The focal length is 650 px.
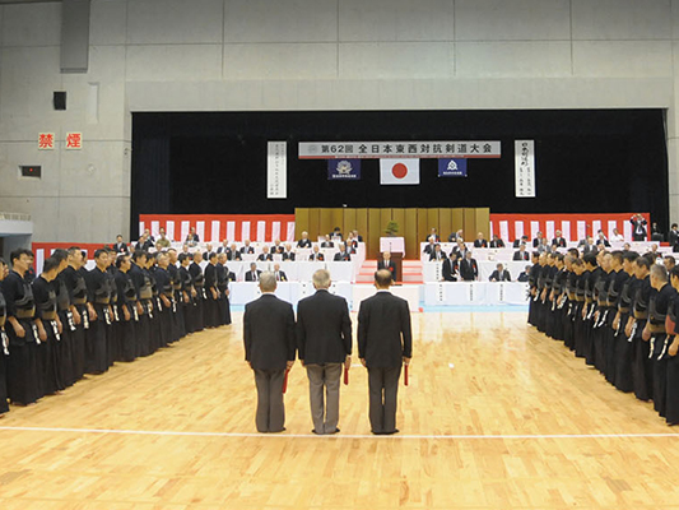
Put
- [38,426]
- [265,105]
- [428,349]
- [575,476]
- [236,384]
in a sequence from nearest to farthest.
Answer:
[575,476], [38,426], [236,384], [428,349], [265,105]

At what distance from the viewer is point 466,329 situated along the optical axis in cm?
1375

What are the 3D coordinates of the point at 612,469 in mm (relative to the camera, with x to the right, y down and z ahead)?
(2095, 1651, 4979)

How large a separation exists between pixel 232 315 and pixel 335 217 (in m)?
9.76

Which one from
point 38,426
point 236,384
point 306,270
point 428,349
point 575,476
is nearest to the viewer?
point 575,476

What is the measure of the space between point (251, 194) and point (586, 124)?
1311cm

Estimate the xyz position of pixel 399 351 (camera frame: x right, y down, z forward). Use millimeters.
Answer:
(535, 861, 5791)

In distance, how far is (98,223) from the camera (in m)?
23.6

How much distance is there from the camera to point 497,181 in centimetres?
2600

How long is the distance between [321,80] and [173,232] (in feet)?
26.2

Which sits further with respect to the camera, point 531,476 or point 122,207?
point 122,207

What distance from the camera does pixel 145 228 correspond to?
80.2 ft

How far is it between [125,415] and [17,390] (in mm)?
1266

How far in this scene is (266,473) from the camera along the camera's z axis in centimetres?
490

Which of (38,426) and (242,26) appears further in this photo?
(242,26)

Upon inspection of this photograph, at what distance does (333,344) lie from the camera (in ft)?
19.1

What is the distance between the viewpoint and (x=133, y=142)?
80.4ft

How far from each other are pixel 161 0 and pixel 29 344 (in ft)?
64.4

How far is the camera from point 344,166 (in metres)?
25.8

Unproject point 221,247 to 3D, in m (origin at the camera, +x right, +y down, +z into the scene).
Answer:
(-3.91, -0.23, 21.32)

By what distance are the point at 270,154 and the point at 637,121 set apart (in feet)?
45.1

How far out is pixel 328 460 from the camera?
5214 millimetres

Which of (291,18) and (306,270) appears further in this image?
(291,18)
